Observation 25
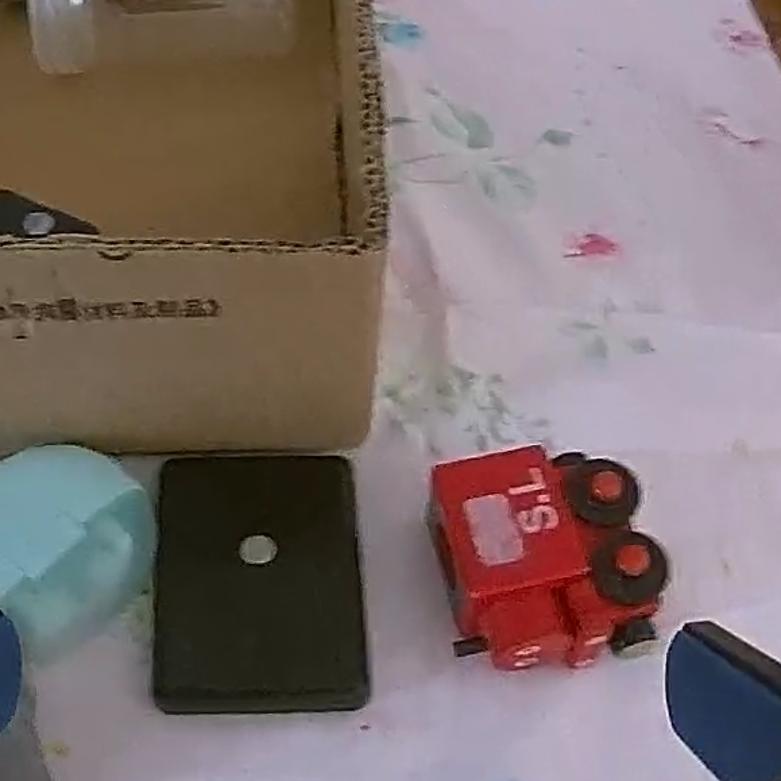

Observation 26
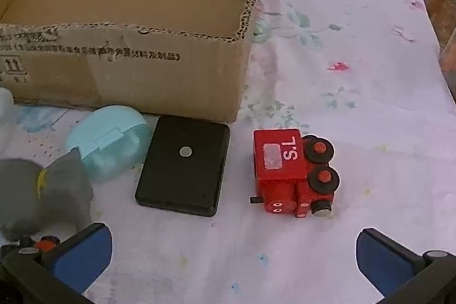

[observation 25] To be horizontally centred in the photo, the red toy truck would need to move left.
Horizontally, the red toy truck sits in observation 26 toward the right.
